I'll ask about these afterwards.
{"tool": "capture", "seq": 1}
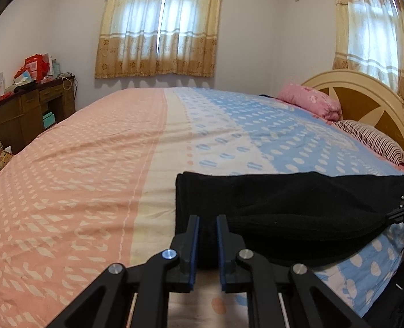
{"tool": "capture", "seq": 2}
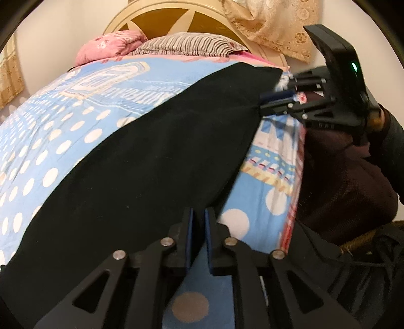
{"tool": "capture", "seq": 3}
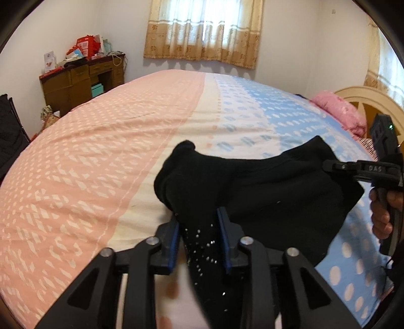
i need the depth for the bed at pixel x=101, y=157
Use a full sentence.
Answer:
The bed at pixel x=101, y=157 appears at a camera distance of 0.196 m.
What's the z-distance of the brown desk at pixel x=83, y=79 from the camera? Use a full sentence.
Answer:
The estimated depth of the brown desk at pixel x=83, y=79 from the camera is 1.054 m.
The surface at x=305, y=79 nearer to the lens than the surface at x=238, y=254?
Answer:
No
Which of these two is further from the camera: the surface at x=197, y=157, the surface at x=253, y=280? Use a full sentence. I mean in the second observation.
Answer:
Of the surface at x=197, y=157 and the surface at x=253, y=280, the camera is farther from the surface at x=197, y=157.
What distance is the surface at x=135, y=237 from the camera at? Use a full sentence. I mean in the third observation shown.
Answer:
The surface at x=135, y=237 appears at a camera distance of 0.123 m.
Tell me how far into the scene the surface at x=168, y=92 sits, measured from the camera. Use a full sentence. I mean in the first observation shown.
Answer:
The surface at x=168, y=92 has a depth from the camera of 1.046 m.
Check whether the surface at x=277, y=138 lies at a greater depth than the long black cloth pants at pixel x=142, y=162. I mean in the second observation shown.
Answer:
Yes
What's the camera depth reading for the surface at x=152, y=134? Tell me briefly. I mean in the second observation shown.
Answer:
The scene depth at the surface at x=152, y=134 is 0.173 m.
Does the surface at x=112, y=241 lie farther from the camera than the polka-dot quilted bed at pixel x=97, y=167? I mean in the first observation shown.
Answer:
No
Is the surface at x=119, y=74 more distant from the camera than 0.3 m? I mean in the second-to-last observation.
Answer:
Yes
